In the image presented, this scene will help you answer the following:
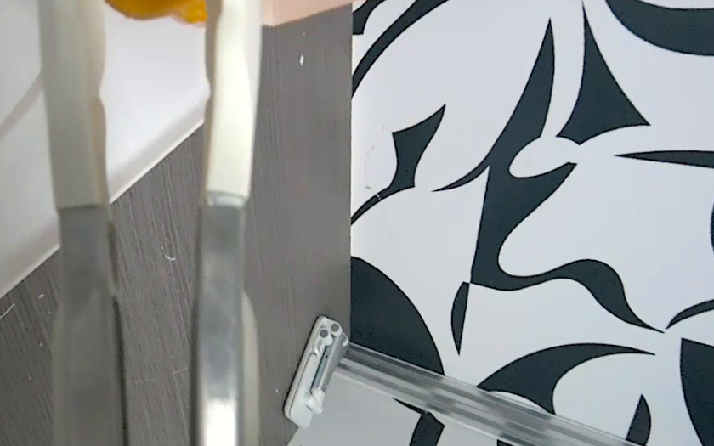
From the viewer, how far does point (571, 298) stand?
2.303 feet

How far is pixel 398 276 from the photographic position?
0.764 m

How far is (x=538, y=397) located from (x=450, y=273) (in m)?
0.172

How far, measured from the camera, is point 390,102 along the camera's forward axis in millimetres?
656

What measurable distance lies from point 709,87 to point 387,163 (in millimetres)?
266

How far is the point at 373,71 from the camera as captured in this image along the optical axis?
64.4cm

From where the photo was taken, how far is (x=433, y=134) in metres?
0.661

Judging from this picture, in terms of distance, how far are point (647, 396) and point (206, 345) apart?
2.401 feet

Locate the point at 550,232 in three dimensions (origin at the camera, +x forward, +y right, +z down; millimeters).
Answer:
(672, 178, 9)

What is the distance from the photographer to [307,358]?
0.634m

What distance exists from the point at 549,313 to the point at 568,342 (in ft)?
0.119

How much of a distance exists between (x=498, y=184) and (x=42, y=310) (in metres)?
0.500

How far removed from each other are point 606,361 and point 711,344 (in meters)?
0.086

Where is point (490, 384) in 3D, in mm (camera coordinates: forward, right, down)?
(792, 146, 186)

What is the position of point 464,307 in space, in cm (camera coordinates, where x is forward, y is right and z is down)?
(75.2, 11.2, 9.3)

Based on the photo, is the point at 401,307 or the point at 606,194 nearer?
the point at 606,194

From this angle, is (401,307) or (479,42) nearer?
(479,42)

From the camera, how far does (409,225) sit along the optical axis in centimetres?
72.4

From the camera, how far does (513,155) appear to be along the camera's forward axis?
64.7 cm

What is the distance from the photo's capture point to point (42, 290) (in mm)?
267
